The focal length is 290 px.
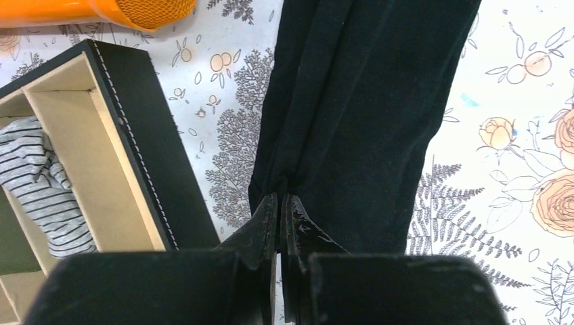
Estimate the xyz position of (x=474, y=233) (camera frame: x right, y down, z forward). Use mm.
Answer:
(115, 42, 177)

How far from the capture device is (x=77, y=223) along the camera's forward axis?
0.199m

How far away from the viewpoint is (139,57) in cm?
19.8

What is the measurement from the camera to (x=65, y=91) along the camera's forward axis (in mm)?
207

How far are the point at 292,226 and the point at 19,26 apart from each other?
0.852 ft

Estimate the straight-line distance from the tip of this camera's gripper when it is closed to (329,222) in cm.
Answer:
5.2

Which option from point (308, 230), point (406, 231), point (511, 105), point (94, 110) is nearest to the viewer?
point (308, 230)

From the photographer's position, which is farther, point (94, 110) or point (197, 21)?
point (94, 110)

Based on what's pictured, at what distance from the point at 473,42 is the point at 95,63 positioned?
0.211 meters

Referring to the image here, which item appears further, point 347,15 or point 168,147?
point 168,147

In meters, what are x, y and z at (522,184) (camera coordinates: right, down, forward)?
(0.134, 0.011, 0.164)

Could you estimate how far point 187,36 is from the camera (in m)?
0.198

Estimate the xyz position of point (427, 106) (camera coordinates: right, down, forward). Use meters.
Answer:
(0.078, -0.033, 0.162)

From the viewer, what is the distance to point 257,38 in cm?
18.5

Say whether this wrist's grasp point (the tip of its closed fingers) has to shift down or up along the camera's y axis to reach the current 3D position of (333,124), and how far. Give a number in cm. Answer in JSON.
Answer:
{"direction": "up", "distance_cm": 4.2}

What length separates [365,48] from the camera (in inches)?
6.27

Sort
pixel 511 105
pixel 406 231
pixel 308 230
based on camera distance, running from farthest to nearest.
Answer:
1. pixel 406 231
2. pixel 511 105
3. pixel 308 230

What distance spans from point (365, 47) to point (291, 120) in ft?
0.187

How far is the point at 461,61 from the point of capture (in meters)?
0.159

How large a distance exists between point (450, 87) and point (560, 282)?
5.24 inches

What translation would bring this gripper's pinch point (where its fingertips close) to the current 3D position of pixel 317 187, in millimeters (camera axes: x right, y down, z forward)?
(20, -5, 33)

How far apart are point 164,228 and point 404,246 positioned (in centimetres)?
15.2

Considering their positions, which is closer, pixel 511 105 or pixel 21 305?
pixel 511 105

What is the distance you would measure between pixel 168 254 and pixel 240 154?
17.5 centimetres

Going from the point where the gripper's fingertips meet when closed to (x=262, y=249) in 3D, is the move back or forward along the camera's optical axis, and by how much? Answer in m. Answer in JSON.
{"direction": "back", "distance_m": 0.072}

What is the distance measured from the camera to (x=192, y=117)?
21.0cm

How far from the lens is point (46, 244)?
0.221m
